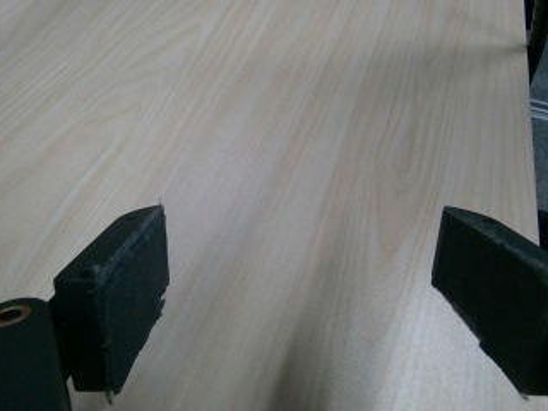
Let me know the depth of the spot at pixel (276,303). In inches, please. Approx. 6.4 inches
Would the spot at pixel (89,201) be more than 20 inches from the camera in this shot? Nope
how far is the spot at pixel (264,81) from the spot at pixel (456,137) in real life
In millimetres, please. Approx. 124 millimetres
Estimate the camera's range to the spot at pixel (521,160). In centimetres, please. Approx. 21.4 centimetres
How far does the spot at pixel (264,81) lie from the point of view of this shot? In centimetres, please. Approx. 24.5 centimetres
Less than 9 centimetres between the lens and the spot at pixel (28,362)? Yep
